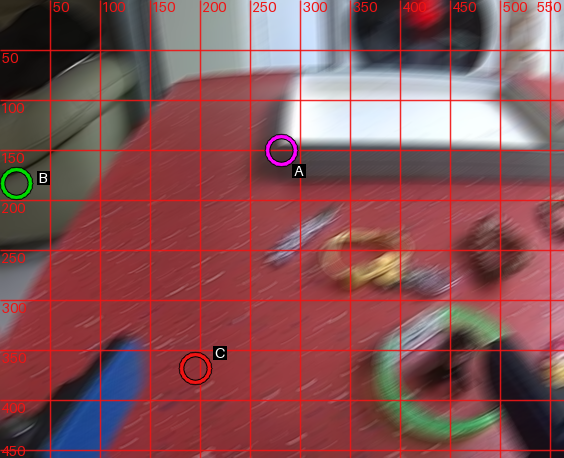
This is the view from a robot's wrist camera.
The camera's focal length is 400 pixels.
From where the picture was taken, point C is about 210 mm away.
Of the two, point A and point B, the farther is point B.
